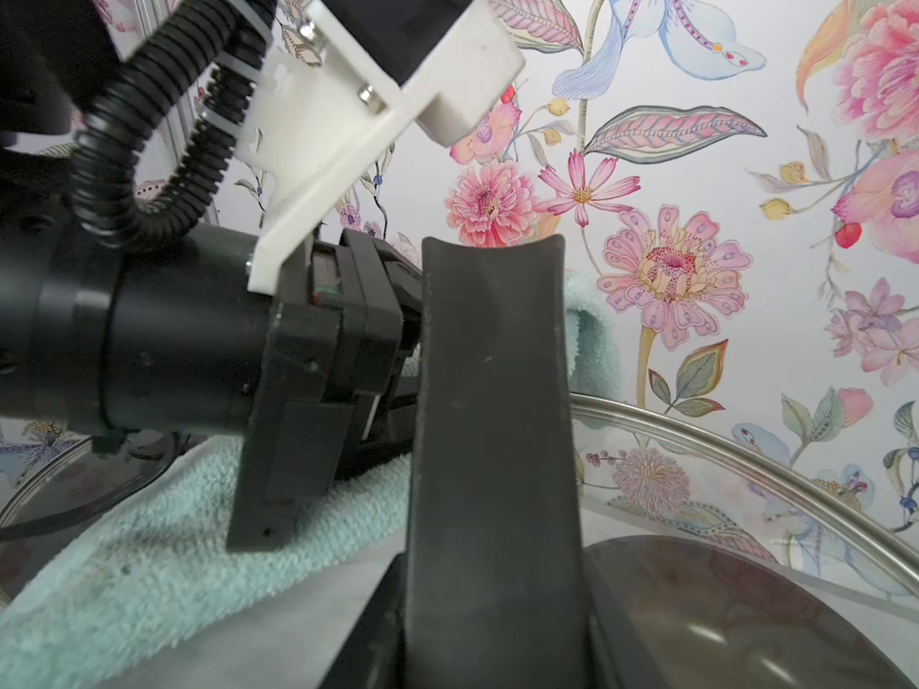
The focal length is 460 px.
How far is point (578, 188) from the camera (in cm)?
50.3
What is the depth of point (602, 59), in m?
0.448
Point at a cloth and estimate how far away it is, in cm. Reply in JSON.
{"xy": [143, 581], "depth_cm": 12.0}
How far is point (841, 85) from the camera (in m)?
0.380
